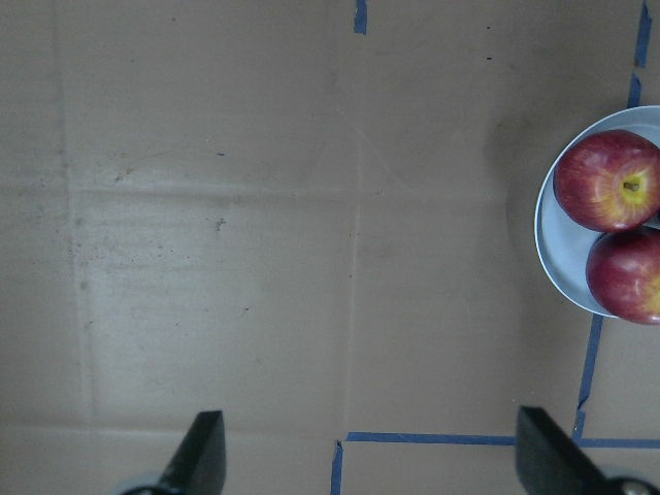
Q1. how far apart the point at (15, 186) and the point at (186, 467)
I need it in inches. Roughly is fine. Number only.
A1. 16

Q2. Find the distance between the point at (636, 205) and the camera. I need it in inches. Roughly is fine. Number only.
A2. 14

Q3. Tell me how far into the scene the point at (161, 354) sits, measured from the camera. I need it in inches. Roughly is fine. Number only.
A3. 18

